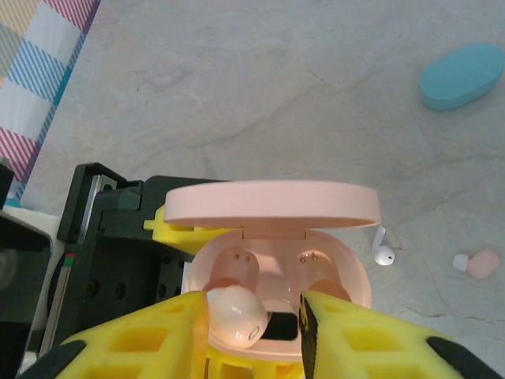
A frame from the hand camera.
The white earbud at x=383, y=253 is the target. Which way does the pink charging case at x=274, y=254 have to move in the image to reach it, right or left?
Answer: Right
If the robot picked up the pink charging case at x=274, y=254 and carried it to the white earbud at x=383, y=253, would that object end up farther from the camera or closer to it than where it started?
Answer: Farther
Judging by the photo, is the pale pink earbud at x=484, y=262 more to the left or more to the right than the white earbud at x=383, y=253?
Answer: Right
